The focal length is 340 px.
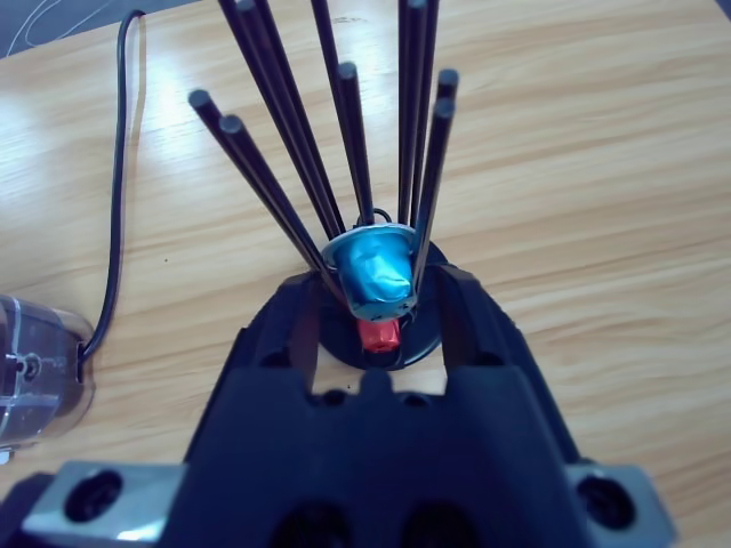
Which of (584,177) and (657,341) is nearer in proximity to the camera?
(657,341)

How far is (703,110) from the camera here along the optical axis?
0.925ft

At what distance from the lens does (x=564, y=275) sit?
0.821 feet

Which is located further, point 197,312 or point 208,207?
point 208,207

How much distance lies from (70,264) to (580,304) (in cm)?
40.0

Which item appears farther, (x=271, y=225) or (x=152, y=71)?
(x=152, y=71)

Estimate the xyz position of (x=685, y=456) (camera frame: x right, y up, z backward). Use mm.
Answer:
(202, -108, -214)

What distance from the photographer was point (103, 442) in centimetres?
23.4

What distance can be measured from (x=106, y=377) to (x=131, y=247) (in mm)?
103

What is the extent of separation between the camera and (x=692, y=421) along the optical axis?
0.719 feet

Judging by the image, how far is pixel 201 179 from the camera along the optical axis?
0.948 ft

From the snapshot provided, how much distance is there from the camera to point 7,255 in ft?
0.917

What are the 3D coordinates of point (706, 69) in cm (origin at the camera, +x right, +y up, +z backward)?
(30.3, 20.3, -29.3)

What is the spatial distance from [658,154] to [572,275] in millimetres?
134

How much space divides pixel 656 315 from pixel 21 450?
468 mm

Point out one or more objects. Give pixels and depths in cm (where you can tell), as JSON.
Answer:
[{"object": "shiny blue coffee capsule", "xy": [377, 273]}, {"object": "red capsule", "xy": [377, 333], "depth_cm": 20.4}, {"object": "black wire capsule rack", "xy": [358, 150]}]

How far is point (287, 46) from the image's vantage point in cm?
32.4

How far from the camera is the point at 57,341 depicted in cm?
22.4
